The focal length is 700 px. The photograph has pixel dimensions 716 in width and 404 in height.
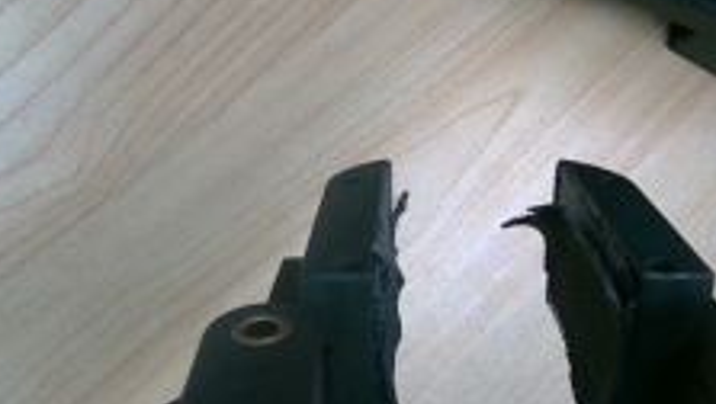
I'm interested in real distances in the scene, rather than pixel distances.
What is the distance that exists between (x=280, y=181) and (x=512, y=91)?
73 millimetres

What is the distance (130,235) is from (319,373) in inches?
4.61

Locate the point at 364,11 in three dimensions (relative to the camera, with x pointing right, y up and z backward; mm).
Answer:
(2, 52, -195)

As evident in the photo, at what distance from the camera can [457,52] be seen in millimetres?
200

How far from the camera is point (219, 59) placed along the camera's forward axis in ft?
0.61

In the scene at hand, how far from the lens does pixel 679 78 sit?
0.22m

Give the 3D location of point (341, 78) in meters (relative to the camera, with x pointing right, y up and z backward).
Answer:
(-0.004, 0.033, -0.192)

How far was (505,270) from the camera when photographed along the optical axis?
19.9cm

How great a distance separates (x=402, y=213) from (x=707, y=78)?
115 mm

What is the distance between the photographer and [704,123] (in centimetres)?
21.9

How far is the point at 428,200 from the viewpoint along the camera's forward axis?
195 millimetres

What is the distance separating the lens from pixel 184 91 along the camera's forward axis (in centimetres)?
18.2

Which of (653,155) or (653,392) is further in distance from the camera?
(653,155)

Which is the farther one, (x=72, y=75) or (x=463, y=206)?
(x=463, y=206)

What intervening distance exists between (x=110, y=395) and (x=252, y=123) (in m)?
0.08

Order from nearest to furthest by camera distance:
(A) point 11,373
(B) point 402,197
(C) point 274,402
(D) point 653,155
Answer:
(C) point 274,402 → (A) point 11,373 → (B) point 402,197 → (D) point 653,155

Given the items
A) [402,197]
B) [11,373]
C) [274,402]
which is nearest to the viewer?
[274,402]

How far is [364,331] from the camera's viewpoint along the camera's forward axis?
0.274 feet

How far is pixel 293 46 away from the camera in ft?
0.62

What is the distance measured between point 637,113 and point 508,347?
0.277ft

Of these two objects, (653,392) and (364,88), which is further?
(364,88)

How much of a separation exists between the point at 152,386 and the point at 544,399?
10.8 cm

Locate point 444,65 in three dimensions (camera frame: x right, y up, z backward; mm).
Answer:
(25, 39, -199)
